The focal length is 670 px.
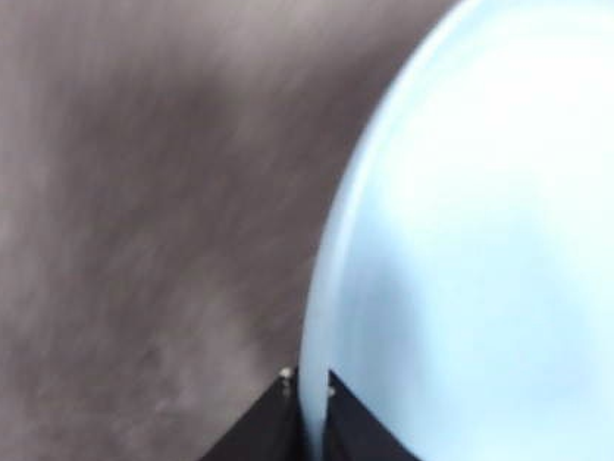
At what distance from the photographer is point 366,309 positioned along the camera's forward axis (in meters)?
0.15

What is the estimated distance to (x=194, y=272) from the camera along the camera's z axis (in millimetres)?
212

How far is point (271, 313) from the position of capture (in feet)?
0.69

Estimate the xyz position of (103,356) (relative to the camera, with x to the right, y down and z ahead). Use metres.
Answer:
(-0.063, 0.039, 0.204)

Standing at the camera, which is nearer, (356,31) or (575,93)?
(575,93)

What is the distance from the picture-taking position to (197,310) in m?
0.21

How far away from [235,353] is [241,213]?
0.04 m

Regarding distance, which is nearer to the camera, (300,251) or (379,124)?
(379,124)

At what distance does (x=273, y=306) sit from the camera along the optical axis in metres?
0.21

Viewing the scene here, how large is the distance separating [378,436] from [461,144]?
0.305 ft

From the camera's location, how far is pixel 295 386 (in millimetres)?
120

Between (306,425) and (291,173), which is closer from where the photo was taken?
(306,425)

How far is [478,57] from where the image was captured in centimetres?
17.1

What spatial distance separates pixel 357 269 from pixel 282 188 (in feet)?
0.25

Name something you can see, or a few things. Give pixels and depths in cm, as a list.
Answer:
- plate (547, 273): 18.3 cm

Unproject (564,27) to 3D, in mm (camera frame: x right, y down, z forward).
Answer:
(69, -55, 182)

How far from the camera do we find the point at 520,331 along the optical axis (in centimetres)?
17.8

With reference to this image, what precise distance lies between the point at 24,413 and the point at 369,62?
0.525 feet
